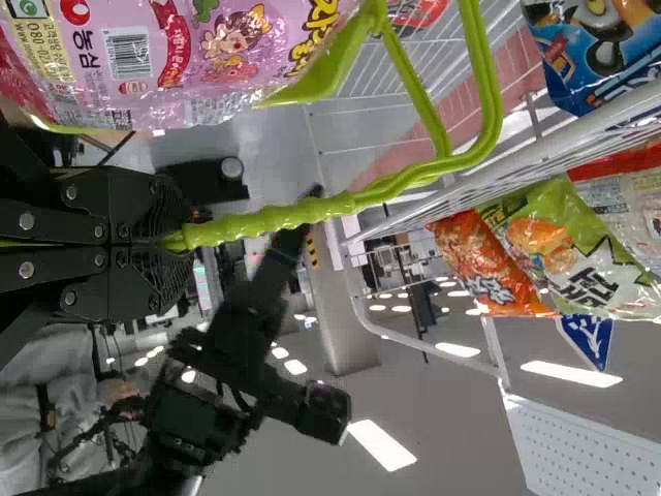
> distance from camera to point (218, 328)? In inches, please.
13.1 in
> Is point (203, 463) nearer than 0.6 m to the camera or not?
yes
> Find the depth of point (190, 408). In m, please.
0.333 m
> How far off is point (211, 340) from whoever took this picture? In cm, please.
33.0 cm
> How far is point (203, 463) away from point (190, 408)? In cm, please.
5.2 cm
